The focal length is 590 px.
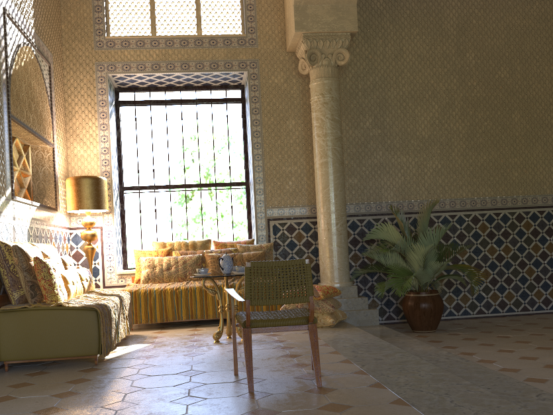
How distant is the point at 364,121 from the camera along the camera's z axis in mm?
12396

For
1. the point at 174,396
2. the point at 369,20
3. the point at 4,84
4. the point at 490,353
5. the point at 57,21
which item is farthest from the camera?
the point at 369,20

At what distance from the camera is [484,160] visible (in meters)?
12.6

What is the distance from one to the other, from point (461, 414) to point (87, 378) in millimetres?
3966

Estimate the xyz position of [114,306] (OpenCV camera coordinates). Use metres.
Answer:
(-2.21, 1.35, 7.88)

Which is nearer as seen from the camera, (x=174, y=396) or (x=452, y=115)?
(x=174, y=396)

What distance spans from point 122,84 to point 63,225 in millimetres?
3441

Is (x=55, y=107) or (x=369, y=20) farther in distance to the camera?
(x=369, y=20)

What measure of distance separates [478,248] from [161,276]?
21.8 ft

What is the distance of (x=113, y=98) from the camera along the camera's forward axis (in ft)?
40.9

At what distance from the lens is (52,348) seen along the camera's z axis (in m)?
6.88

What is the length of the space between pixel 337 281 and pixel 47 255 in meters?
5.41

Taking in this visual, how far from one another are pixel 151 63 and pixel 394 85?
502cm

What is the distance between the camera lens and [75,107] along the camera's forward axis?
1168cm

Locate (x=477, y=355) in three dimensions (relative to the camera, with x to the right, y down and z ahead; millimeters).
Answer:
(2913, 2133, 8440)

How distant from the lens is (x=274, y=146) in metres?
12.1

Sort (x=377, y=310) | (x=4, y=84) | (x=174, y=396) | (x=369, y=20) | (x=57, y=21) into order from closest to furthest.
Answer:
(x=174, y=396) → (x=4, y=84) → (x=377, y=310) → (x=57, y=21) → (x=369, y=20)

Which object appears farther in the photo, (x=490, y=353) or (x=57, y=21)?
(x=57, y=21)

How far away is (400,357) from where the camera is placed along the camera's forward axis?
6668mm

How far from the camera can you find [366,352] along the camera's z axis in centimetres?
709

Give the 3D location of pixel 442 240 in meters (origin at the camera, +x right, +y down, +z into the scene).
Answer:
(3.48, 0.71, 12.40)

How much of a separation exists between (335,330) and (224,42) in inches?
253

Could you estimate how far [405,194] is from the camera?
12.4m
